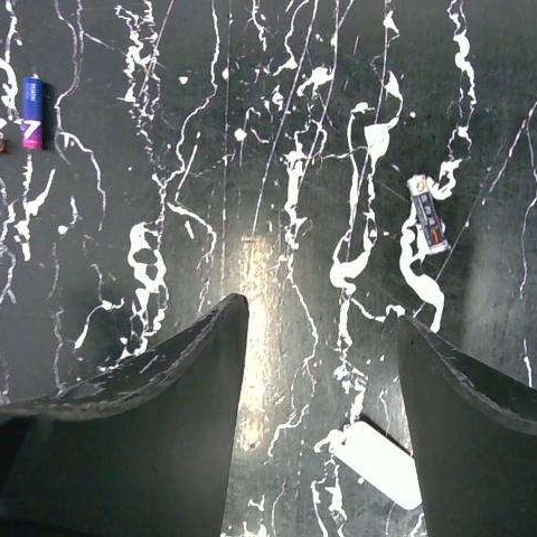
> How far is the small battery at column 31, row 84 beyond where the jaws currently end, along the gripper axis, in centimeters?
The small battery at column 31, row 84 lies ahead of the gripper tips, along the gripper axis, by 18.4 cm.
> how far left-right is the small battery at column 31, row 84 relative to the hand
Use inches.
Lining my fingers up with the small battery at column 31, row 84 takes a sideways move of 7.1 in left.
